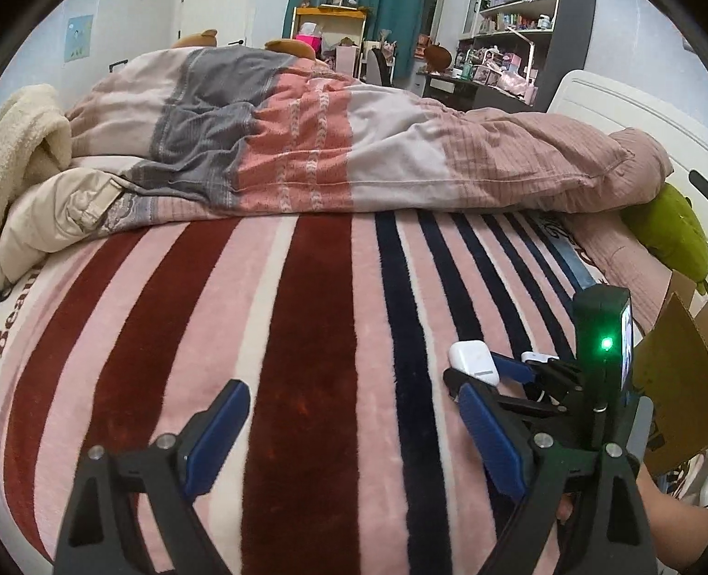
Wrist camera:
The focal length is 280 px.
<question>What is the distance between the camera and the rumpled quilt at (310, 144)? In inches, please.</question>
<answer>14.1</answer>
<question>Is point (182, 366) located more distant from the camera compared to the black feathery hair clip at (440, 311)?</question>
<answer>Not in frame.</answer>
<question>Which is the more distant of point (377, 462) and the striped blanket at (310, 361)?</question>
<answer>striped blanket at (310, 361)</answer>
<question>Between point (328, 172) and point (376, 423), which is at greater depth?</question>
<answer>point (328, 172)</answer>
